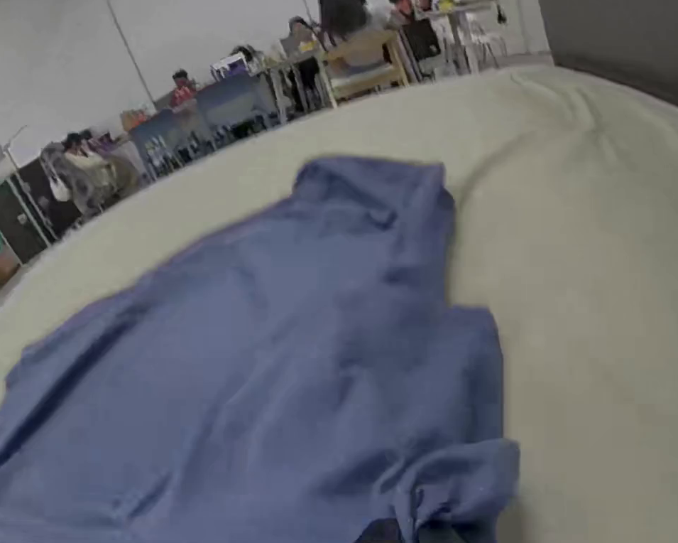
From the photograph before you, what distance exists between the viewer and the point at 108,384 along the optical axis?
34.6 cm

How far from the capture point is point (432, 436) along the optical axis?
0.467ft

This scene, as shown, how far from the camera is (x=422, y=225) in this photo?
328 millimetres

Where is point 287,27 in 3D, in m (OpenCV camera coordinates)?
(-0.818, -3.430, 5.116)

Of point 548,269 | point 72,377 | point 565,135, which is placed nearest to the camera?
point 548,269

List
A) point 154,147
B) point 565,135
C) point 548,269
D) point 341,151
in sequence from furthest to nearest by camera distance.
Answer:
point 154,147, point 341,151, point 565,135, point 548,269

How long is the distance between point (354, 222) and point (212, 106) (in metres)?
3.050

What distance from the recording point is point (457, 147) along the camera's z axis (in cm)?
53.0

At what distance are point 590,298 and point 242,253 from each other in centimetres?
33.1

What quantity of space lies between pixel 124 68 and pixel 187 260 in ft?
21.658

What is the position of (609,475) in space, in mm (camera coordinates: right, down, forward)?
(118, 86, 133)

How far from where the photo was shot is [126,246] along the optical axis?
0.769 meters

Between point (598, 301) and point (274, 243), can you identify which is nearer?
point (598, 301)

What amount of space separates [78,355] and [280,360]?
0.966 ft

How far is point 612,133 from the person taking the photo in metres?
0.439

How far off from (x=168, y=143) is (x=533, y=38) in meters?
5.124

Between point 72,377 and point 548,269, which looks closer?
point 548,269

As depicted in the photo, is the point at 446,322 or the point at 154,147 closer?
the point at 446,322

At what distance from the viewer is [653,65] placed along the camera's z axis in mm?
537

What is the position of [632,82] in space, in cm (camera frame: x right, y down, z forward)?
(56.0, -42.5, 62.8)

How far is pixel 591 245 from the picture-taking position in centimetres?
26.9

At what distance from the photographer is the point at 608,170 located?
0.360 m

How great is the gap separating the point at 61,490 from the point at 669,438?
0.411 m
